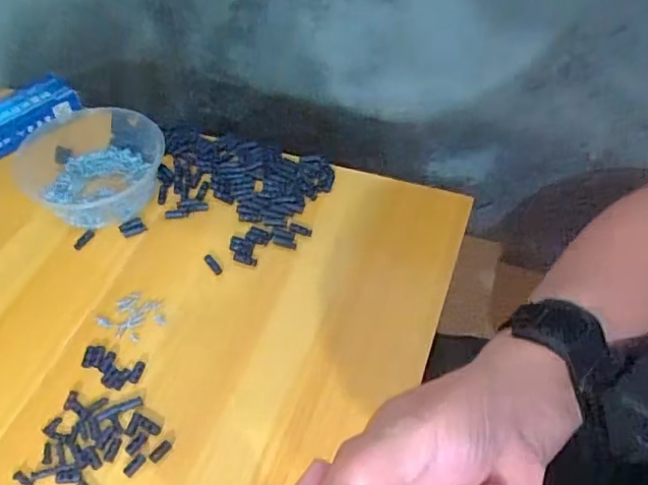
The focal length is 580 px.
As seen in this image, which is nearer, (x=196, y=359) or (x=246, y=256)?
(x=196, y=359)

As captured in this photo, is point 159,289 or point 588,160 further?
point 588,160

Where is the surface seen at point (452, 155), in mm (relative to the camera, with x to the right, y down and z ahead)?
(226, -154, 1056)

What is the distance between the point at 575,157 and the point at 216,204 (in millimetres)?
649

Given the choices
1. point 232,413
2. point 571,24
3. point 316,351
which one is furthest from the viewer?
point 571,24

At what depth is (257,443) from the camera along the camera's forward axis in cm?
44.2

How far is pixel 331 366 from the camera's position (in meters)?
0.502

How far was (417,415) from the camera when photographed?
0.812 feet

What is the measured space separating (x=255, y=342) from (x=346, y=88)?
0.612 metres

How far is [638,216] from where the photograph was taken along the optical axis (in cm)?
36.9

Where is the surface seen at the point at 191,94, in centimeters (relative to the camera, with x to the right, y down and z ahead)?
(-23.6, -26.2, 104.0)

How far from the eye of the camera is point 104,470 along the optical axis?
1.362 feet

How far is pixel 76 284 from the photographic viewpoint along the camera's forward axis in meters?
0.527

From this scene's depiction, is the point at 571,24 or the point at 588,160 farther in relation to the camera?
the point at 588,160

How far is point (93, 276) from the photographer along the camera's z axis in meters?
0.532

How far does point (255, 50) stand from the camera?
966mm

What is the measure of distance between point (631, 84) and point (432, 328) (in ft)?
1.809

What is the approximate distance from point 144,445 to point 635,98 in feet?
2.681

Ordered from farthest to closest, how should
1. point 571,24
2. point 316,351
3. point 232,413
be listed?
1. point 571,24
2. point 316,351
3. point 232,413

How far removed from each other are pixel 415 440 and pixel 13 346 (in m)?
0.397

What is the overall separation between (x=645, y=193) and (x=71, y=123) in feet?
1.800

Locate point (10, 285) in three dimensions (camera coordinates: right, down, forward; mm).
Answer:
(-290, 40, 524)

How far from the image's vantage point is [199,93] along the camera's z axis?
1041 mm
